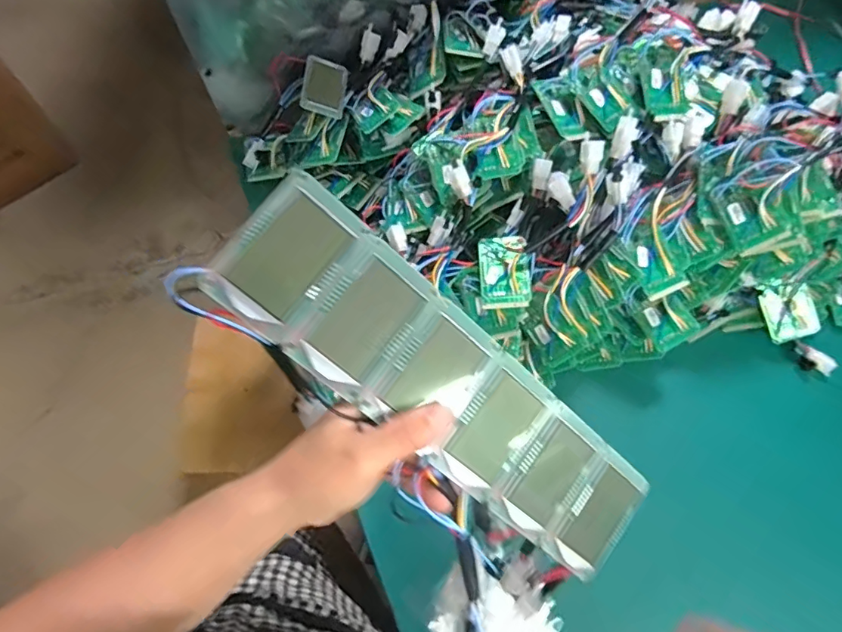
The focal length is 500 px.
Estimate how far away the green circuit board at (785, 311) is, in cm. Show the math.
Edge pixels: (780, 286), (797, 339)
Real size ≈ 6.3 cm
Size in pixels = √((797 - 780)² + (339 - 286)²) = 56 px
Depth = focal length · real size / size in pixels = 500 · 6.3 / 56 = 56.2 cm
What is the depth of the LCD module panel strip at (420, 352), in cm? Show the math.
Edge pixels: (249, 220), (617, 544)
Real size ≈ 27.4 cm
Size in pixels = √((617 - 249)² + (544 - 220)²) = 490 px
Depth = focal length · real size / size in pixels = 500 · 27.4 / 490 = 28.0 cm
